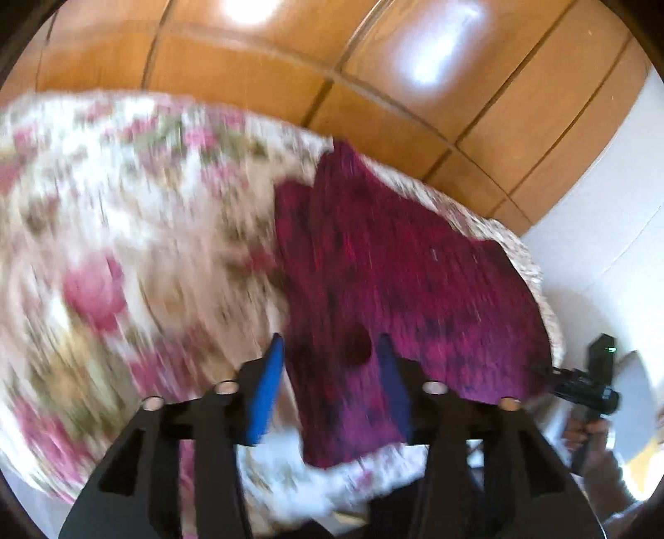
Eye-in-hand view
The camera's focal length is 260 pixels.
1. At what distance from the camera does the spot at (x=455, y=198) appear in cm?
approximately 79.5cm
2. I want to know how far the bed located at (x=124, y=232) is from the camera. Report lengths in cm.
approximately 16.5cm
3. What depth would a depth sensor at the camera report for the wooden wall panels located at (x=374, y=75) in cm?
approximately 42.8cm
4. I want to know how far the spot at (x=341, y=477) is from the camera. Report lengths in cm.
approximately 13.8cm
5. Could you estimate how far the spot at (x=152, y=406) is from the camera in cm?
approximately 6.1cm
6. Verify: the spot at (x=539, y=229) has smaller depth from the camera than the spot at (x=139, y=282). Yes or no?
no
